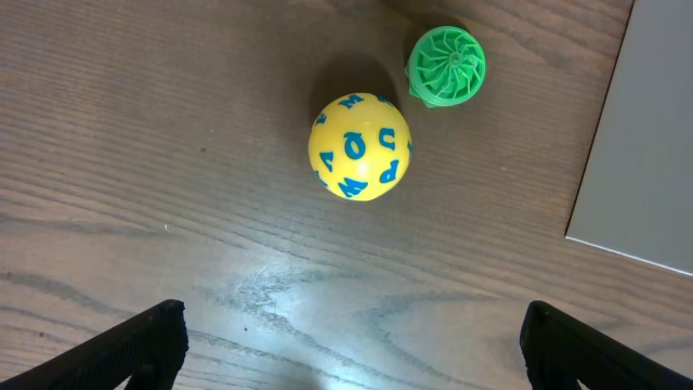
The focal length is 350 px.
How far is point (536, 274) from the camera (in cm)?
27.4
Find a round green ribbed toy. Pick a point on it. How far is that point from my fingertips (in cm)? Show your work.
Where the fingertips would meet: at (345, 320), depth: about 9.5 cm
Round green ribbed toy: at (446, 65), depth: about 22.7 cm
Forward = object depth - fingertip depth = 22.7 - 9.5 = 13.2 cm
Right of the fingertips: about 6.4 cm
Down from the fingertips: about -11.8 cm
Distance = sqrt(forward^2 + right^2 + down^2) = sqrt(13.2^2 + 6.4^2 + (-11.8)^2) = 18.8 cm
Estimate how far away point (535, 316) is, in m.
0.089
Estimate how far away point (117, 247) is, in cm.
25.2
